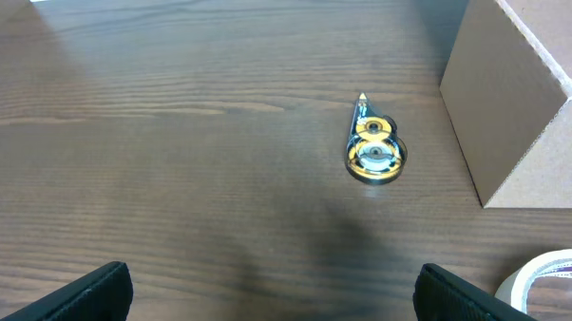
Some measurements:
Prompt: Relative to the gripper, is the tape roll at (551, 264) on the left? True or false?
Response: false

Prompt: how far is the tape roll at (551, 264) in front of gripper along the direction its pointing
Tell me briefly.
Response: 2.3in forward.

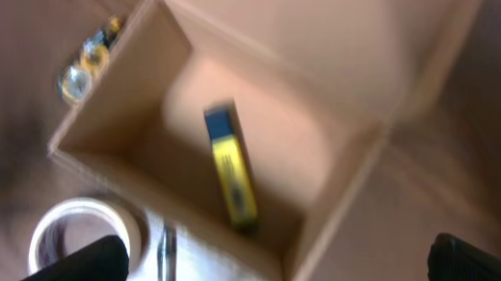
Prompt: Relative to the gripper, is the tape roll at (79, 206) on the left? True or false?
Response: true

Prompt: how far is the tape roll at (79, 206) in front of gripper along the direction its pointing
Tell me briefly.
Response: 6.4in forward.

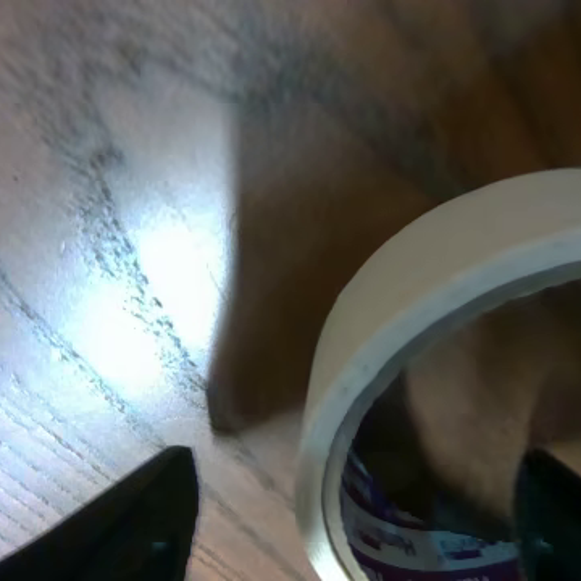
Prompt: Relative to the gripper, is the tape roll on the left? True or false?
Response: false

